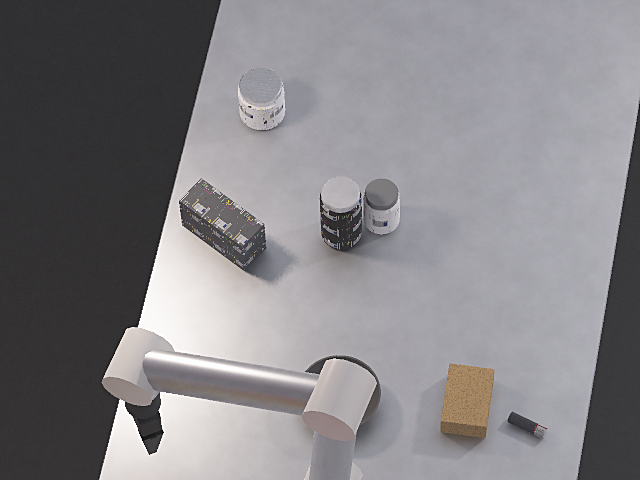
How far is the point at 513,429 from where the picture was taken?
4.898 m

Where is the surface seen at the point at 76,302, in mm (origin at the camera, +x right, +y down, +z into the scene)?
(-538, 138, 6096)

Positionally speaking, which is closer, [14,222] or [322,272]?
[322,272]

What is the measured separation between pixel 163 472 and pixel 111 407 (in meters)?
1.114

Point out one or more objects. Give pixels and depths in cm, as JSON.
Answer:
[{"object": "battery", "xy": [527, 425], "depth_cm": 488.0}, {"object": "jar", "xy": [261, 98], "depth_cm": 512.6}]

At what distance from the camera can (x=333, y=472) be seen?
450.9 centimetres

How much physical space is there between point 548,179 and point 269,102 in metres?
0.540

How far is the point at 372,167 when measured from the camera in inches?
203.29

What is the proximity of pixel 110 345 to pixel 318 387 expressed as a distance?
179.1 cm

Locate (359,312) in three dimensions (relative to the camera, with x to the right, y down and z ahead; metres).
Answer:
(0.072, 0.132, 5.017)

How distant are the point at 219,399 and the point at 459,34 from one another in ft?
3.853

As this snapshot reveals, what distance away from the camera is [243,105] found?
16.898 feet

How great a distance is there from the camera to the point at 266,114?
5.153 metres

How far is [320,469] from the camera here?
4514 mm

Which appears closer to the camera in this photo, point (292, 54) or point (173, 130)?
point (292, 54)

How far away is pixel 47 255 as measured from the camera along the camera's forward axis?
615.5 cm

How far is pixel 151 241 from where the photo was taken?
616.6 cm
